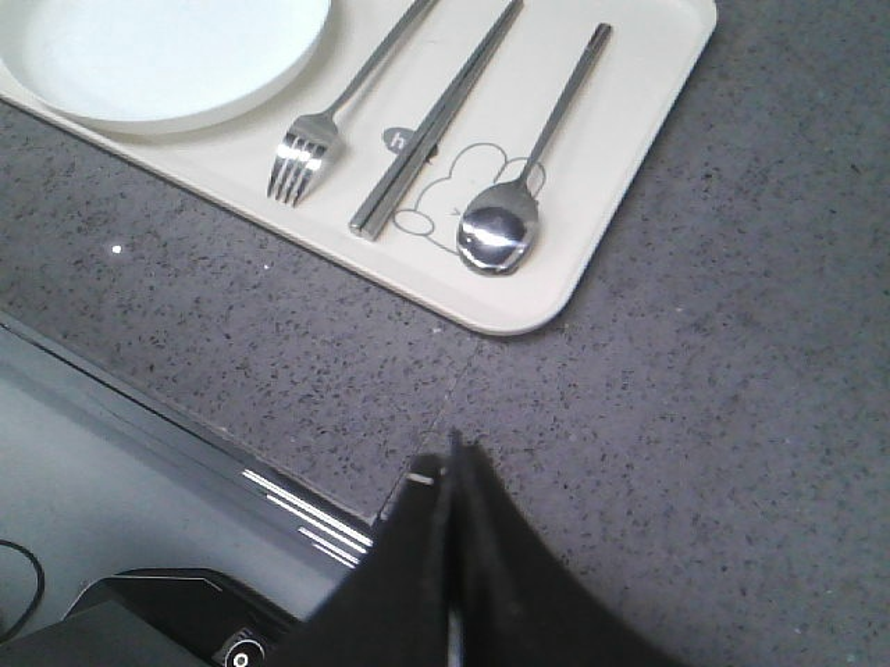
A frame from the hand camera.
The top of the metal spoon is 0.016 meters above the countertop.
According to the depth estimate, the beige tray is 0.368 meters from the camera.
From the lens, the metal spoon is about 0.324 meters away.
